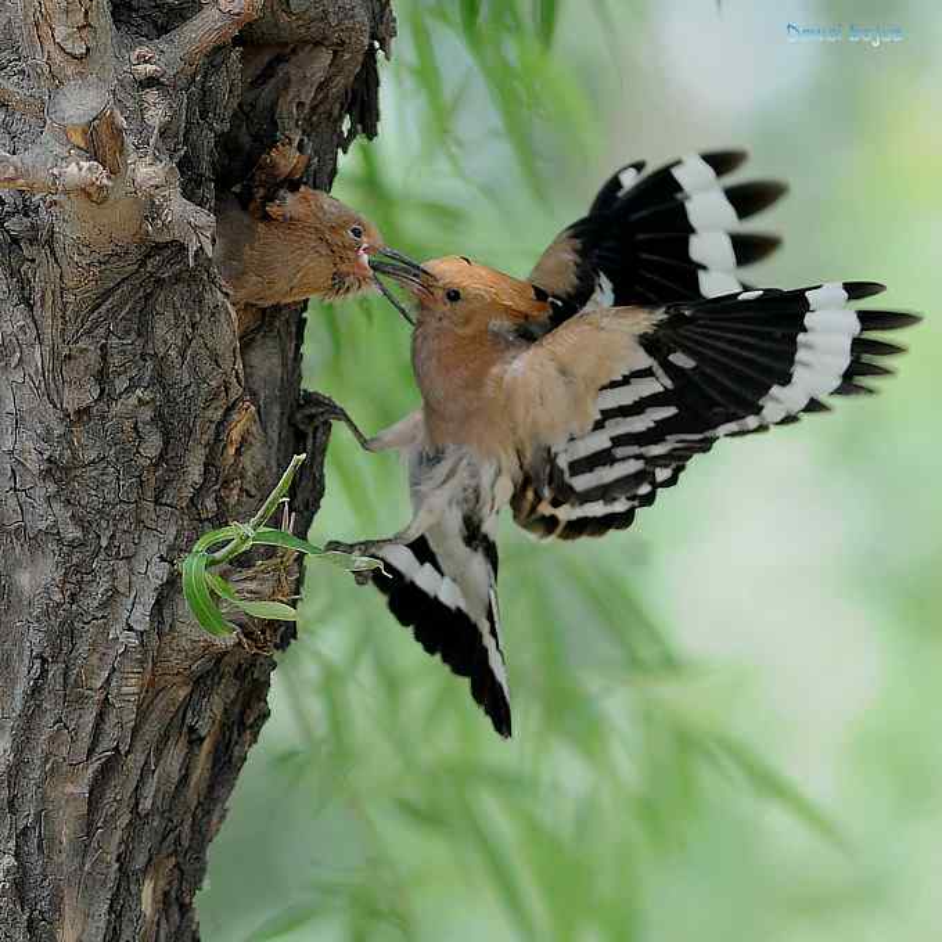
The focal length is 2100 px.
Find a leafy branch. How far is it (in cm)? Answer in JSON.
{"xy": [244, 542], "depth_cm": 69.6}
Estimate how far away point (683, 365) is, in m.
0.858
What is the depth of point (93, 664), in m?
0.776
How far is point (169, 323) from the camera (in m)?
0.771
